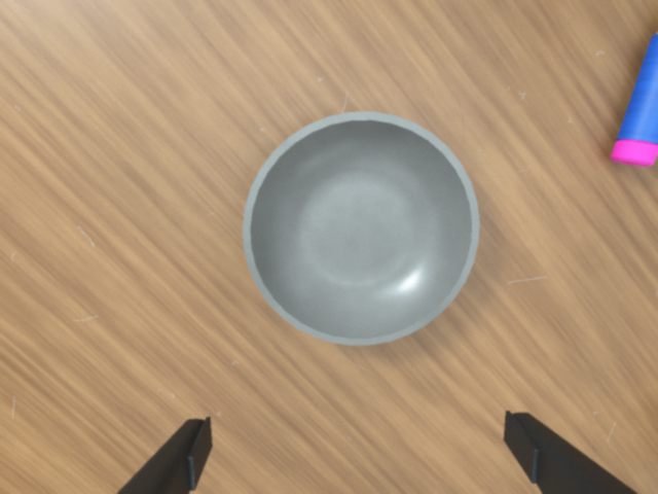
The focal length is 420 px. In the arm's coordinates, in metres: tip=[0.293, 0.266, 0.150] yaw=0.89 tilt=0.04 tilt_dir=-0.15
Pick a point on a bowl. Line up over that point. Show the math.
Bowl: at (361, 228)
Where the gripper would land: (344, 341)
Error right in the image ≈ 0.007 m
Error up in the image ≈ 0.055 m
Image right, in the arm's axes = (cos(yaw), sin(yaw)) = (cos(0.89), sin(0.89)) = (0.629, 0.777)
Image up, in the arm's axes = (-sin(yaw), cos(yaw)) = (-0.777, 0.629)
Move = error right × image right + error up × image up = 0.007 × (0.629, 0.777) + 0.055 × (-0.777, 0.629) = (-0.038, 0.040) m
New position = tip + move = (0.293, 0.266) + (-0.038, 0.040) = (0.255, 0.306) m
Distance to move = √((-0.038)² + 0.040²) = 0.055 m
Already lined up (within 0.02 m)? 0.055 ≥ 0.02, so no
